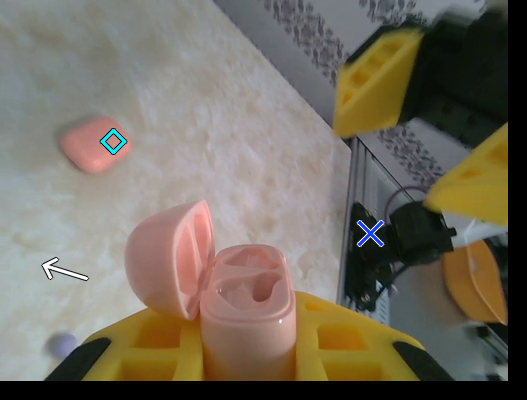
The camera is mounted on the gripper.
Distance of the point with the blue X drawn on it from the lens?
~52.1 cm
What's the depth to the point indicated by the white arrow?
~23.9 cm
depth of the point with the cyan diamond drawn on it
~29.8 cm
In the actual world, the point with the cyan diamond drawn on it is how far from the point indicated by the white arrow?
~12.4 cm
